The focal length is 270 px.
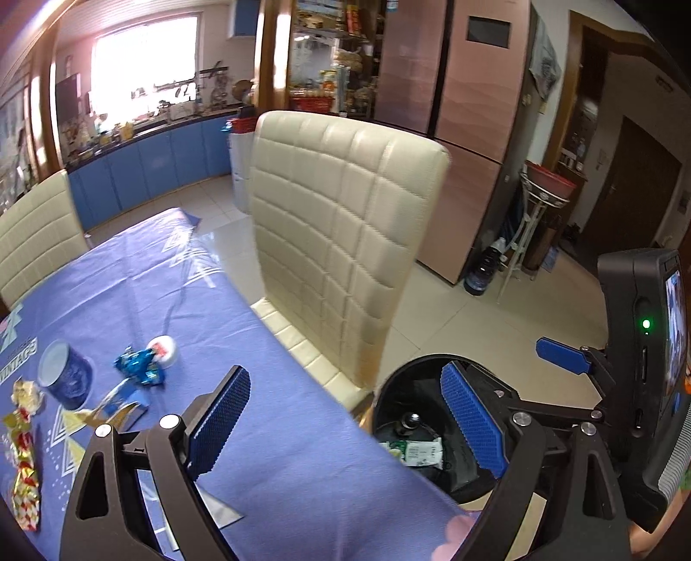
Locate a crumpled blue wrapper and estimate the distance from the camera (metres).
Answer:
[138,364], 0.203 metres

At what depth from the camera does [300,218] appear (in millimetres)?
452

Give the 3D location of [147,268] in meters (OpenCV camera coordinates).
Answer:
(-0.331, -0.042, 0.353)

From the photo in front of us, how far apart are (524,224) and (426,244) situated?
679 millimetres

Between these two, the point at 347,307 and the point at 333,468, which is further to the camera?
the point at 347,307

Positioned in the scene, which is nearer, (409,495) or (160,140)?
(409,495)

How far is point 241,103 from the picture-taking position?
2.622 m

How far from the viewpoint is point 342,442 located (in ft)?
0.702

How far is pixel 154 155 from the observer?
6.452ft

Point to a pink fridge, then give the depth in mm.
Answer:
[471, 108], 922 mm

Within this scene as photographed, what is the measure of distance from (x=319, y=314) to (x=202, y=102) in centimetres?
340.5

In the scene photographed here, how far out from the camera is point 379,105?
128.5 centimetres

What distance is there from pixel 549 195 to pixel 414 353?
3.640 ft

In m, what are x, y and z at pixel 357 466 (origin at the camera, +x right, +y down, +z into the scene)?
(0.011, 0.152, 0.198)

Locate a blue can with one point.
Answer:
[67, 372]

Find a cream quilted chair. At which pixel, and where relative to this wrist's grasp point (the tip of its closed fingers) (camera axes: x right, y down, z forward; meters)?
[342,241], offset (-0.004, -0.112, 0.261)

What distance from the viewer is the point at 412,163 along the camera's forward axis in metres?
0.263

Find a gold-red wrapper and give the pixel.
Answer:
(24, 466)

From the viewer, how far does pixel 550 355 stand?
164 mm

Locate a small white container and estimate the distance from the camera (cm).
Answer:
(163, 348), 24.4 cm

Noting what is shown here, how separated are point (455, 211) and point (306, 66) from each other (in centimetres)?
151.5

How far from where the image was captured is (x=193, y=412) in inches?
2.96

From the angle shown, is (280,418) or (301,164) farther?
(301,164)
